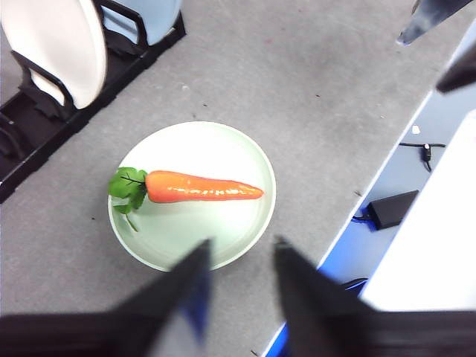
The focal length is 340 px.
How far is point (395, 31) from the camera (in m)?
0.535
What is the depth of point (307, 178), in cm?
43.1
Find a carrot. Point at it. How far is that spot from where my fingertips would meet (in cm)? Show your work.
Where the fingertips would meet: pixel (243, 247), depth ≈ 13.3 cm
Carrot: pixel (167, 186), depth ≈ 39.2 cm
Ahead = object depth - fingertip depth = 39.2 - 13.3 = 25.9 cm
Right of the fingertips ≈ -8.8 cm
Down from the fingertips ≈ -1.8 cm
Total distance = √(ahead² + right² + down²) = √(25.9² + (-8.8)² + (-1.8)²) = 27.4 cm
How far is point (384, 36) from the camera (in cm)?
53.2
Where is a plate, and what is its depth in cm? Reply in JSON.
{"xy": [205, 149], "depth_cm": 43.7}
